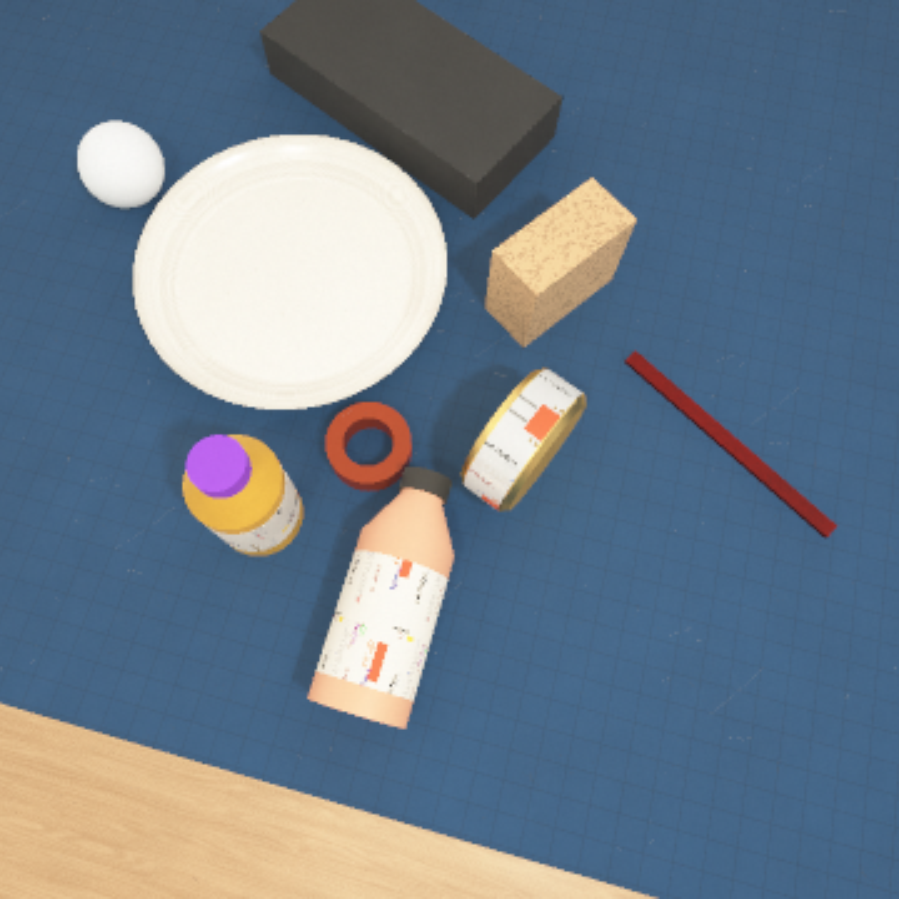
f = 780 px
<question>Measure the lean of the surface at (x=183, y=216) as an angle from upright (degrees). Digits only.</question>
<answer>60</answer>
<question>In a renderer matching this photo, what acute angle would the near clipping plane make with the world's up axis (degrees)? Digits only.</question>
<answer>72</answer>
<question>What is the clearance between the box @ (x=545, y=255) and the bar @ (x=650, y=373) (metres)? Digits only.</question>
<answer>0.050</answer>
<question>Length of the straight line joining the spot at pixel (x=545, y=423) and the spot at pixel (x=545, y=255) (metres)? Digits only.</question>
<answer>0.112</answer>
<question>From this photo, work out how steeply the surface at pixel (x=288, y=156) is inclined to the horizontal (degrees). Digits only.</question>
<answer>32</answer>
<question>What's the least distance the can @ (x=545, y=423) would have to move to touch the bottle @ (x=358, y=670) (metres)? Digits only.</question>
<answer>0.006</answer>
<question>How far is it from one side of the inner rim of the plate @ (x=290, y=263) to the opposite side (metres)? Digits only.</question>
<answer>0.210</answer>
